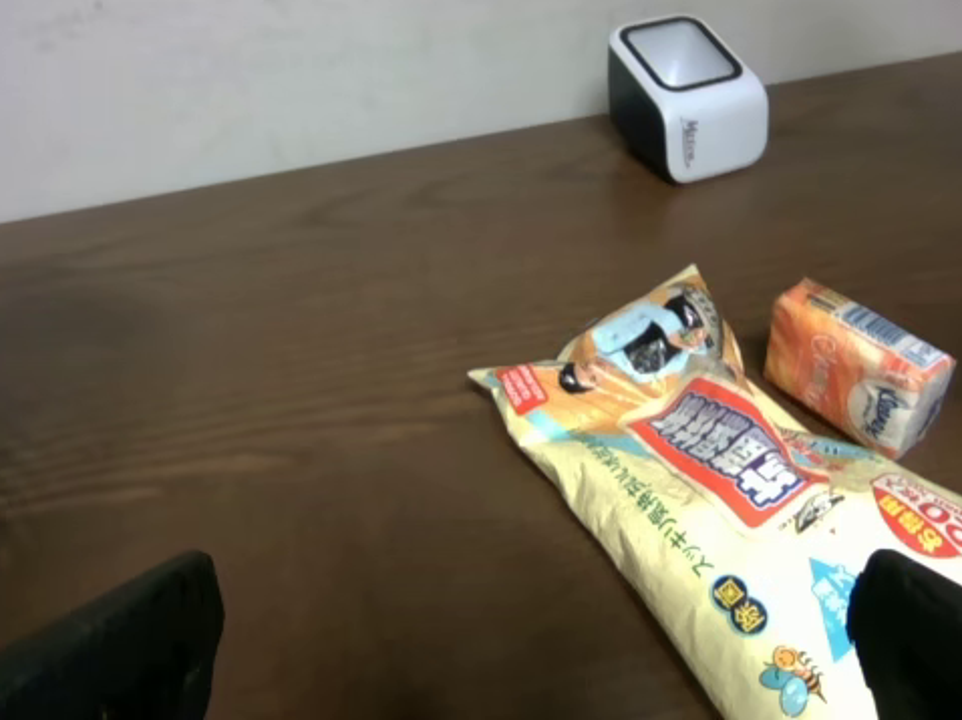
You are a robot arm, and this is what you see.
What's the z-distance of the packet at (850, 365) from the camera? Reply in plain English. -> The packet at (850, 365) sits about 27.6 centimeters away.
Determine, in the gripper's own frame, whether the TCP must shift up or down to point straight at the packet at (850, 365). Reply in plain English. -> You'd move down.
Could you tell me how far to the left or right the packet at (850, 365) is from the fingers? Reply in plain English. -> 13.7 centimeters to the right, roughly.
